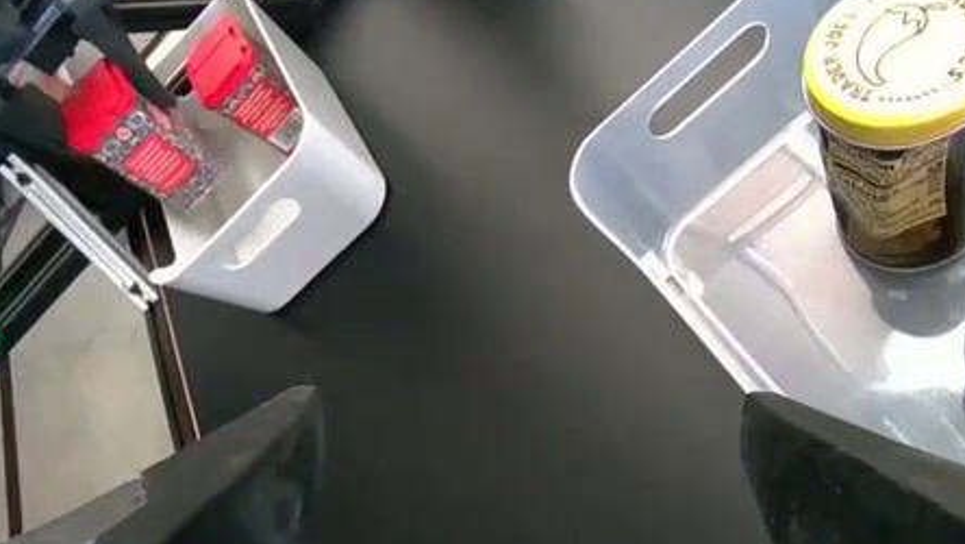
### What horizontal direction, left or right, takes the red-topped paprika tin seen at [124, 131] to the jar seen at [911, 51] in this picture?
right

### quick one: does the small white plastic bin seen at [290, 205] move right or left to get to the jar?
right

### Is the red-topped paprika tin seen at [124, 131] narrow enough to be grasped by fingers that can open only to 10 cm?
yes

